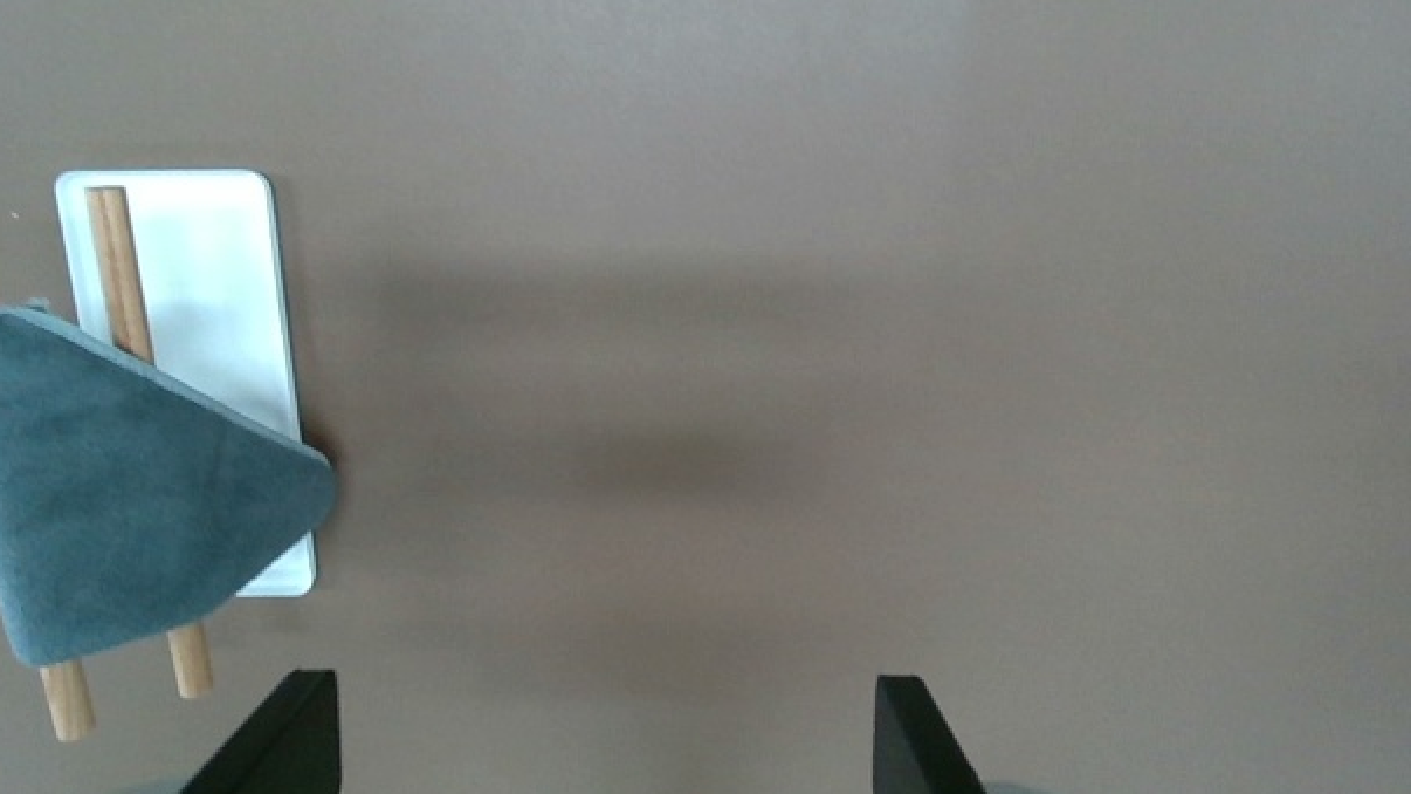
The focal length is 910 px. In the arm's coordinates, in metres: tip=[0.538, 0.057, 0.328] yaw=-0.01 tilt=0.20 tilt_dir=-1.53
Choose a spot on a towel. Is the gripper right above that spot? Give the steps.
Towel: pixel (113, 497)
Where the gripper would land: (642, 283)
Error right in the image ≈ -0.222 m
Error up in the image ≈ -0.059 m
Image right, in the arm's axes = (cos(yaw), sin(yaw)) = (cos(-0.01), sin(-0.01)) = (1.000, -0.010)
Image up, in the arm's axes = (-sin(yaw), cos(yaw)) = (0.010, 1.000)
Move = error right · image right + error up · image up = -0.222 · (1.000, -0.010) + (-0.059) · (0.010, 1.000) = (-0.223, -0.057) m
New position = tip + move = (0.538, 0.057) + (-0.223, -0.057) = (0.315, 0.000) m
Length of the move = √((-0.223)² + (-0.057)²) = 0.230 m
Lined up (within 0.02 m)? 0.230 ≥ 0.02, so no
